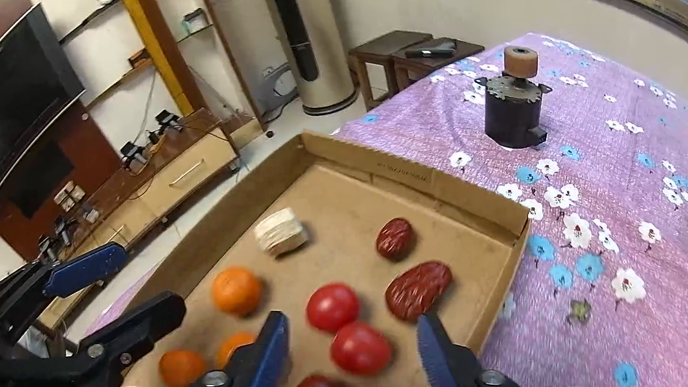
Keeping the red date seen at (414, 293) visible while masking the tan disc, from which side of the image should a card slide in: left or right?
Right.
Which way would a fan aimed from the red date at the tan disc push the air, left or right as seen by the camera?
Right.
